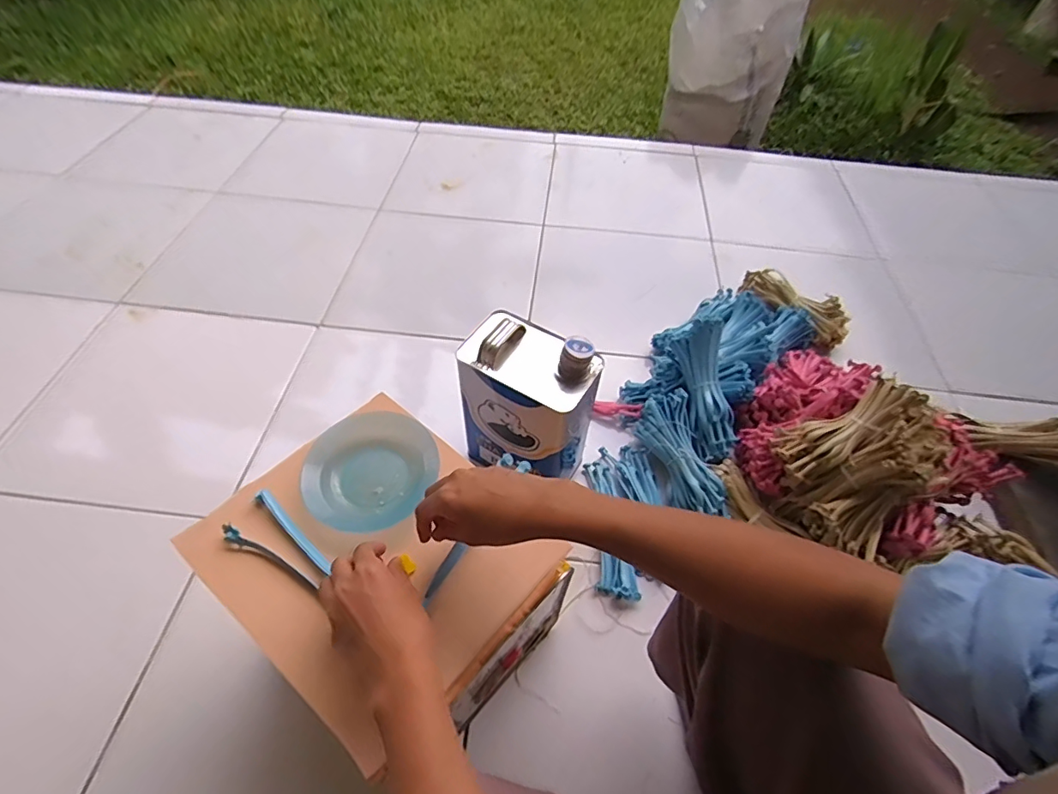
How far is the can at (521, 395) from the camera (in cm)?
70.9
